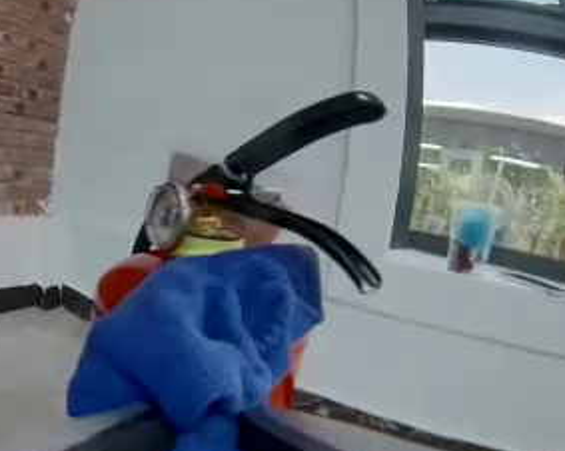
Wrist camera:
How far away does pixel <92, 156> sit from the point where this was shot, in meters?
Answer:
0.864 m or so.
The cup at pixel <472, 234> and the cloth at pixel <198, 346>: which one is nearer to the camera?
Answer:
The cloth, by the look of it.
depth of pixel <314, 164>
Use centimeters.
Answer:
The depth is 60.3 cm.
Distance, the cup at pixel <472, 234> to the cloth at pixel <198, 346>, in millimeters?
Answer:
Around 555 mm.
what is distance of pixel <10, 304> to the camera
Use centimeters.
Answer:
Close to 76.7 cm.
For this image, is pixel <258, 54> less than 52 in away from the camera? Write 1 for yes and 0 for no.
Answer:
1
